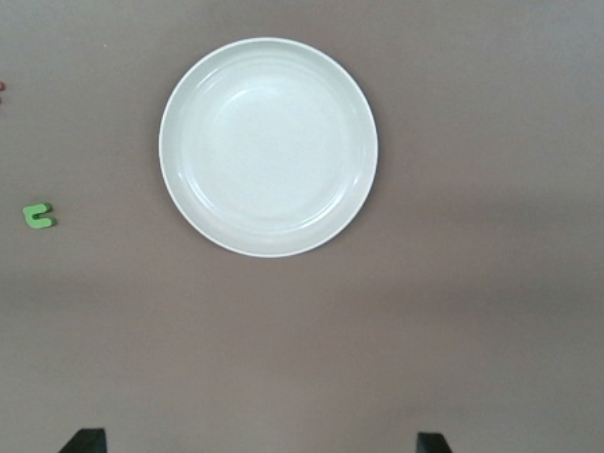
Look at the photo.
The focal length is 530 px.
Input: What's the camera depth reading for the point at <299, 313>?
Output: Maybe 55.3 cm.
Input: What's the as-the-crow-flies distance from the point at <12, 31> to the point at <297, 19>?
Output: Somewhere around 25.5 cm.
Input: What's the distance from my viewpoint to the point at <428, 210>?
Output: About 52.2 cm.
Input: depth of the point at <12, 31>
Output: Roughly 47.5 cm from the viewpoint.
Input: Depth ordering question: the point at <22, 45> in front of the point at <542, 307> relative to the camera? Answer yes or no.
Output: Yes
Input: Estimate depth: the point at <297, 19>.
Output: Approximately 47.4 cm.
